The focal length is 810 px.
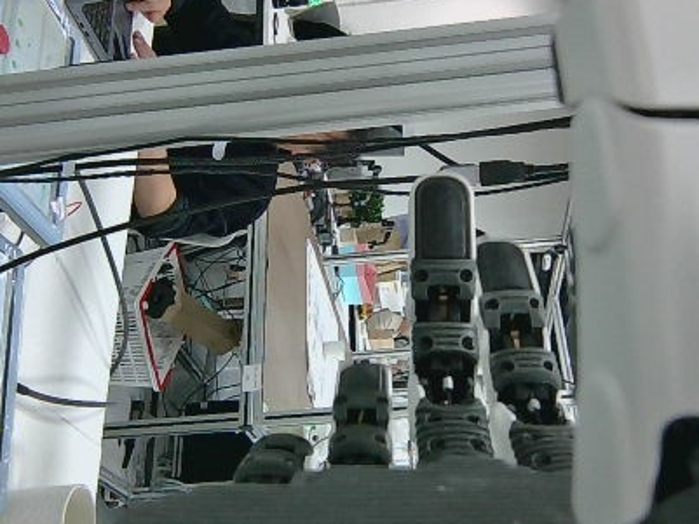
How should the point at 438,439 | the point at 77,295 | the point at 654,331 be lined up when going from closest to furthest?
the point at 654,331 → the point at 438,439 → the point at 77,295

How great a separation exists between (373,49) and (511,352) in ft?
1.232

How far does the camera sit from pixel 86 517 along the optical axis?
96.4cm

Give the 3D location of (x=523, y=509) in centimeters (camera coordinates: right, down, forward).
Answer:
(2.1, 2.9, 9.5)

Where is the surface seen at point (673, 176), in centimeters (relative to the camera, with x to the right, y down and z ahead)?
(3.0, -0.8, 7.5)

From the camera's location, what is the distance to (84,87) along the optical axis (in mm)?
555

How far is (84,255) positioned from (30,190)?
0.350 metres

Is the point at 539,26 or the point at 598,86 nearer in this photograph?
the point at 598,86

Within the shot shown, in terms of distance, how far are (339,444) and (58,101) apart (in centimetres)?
42.6

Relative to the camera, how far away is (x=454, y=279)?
21.7 centimetres

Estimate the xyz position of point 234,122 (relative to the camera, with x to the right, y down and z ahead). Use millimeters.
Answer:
(-77, -93, 542)

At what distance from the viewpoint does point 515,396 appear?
0.642 feet

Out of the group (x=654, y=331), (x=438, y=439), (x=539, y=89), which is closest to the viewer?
(x=654, y=331)

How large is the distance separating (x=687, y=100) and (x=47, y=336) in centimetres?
106.9

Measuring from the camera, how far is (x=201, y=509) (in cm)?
9.6

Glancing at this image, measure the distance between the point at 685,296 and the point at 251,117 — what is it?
48.8 centimetres

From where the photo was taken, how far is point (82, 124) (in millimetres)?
550

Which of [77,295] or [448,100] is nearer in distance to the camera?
[448,100]

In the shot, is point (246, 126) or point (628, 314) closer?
point (628, 314)

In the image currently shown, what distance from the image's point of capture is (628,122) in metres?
0.077

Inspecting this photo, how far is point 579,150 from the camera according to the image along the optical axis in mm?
83

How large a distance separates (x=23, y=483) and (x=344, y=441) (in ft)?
2.889

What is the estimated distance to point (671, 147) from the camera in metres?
0.075
